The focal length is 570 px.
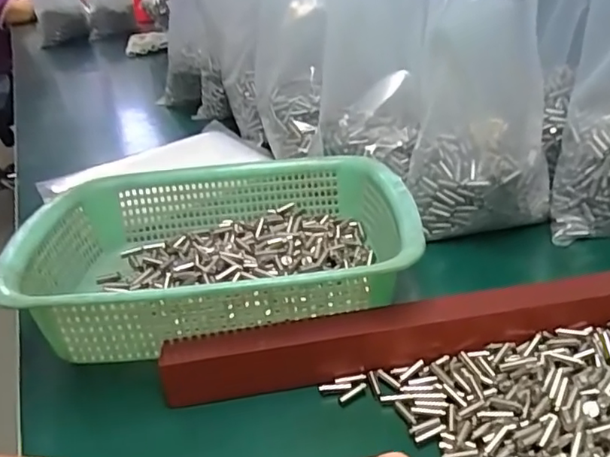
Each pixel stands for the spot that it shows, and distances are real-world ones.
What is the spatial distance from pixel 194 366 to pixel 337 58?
0.39 m

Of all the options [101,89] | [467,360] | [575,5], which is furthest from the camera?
[101,89]

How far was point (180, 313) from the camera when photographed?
380 millimetres

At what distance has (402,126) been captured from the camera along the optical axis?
0.59 metres

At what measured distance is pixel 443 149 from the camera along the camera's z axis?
51.3 cm

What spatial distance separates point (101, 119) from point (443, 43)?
1.30 metres

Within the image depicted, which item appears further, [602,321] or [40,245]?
[40,245]

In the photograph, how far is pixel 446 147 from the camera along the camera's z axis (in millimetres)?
518

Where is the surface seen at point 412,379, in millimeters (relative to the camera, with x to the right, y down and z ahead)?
(72, 101, 375)

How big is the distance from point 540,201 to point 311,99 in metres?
0.30

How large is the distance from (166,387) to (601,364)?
0.28 metres

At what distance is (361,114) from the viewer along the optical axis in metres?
0.60

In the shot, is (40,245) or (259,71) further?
(259,71)

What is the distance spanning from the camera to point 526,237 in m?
0.53

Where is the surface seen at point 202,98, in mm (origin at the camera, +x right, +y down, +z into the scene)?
(-162, -207, 917)

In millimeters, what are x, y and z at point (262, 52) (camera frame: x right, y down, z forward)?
(-58, -241, 783)

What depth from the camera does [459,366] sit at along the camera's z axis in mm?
378

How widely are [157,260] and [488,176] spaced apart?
0.994ft

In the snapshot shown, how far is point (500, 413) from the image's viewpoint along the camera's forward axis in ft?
1.10

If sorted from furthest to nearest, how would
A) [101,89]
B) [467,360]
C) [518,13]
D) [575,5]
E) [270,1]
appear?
[101,89], [270,1], [575,5], [518,13], [467,360]

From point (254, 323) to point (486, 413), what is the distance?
0.524ft

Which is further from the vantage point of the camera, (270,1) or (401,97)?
(270,1)

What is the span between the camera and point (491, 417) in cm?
33.5
